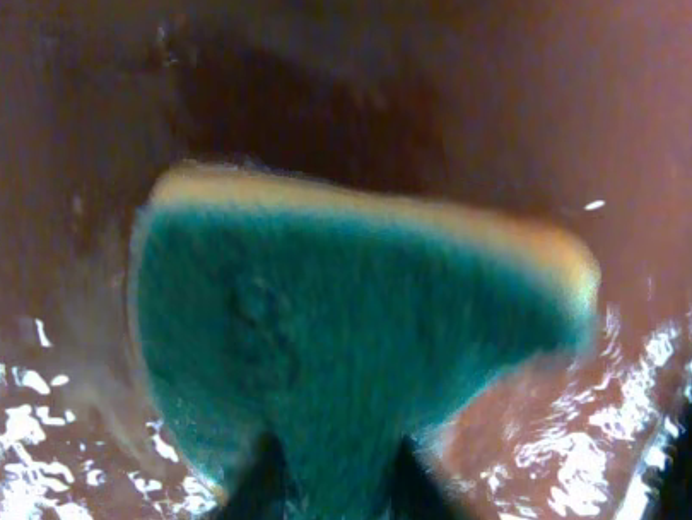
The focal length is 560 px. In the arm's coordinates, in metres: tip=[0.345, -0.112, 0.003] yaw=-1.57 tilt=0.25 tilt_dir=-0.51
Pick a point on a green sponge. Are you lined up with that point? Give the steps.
Green sponge: at (351, 317)
Where the gripper would land: (332, 464)
Gap right in the picture ≈ 0.002 m
Gap up in the picture ≈ 0.029 m
Picture right, in the arm's axes = (cos(yaw), sin(yaw)) = (cos(-1.57), sin(-1.57)) = (0.001, -1.000)
Picture up, in the arm's axes = (-sin(yaw), cos(yaw)) = (1.000, 0.001)
Move = gap right * picture right + gap up * picture up = 0.002 * (0.001, -1.000) + 0.029 * (1.000, 0.001) = (0.029, -0.002) m
Target = tip + move = (0.345, -0.112) + (0.029, -0.002) = (0.374, -0.114) m
Distance to move = sqrt(0.029^2 + (-0.002)^2) = 0.029 m
Lined up (within 0.02 m)? 0.029 >= 0.02, so no
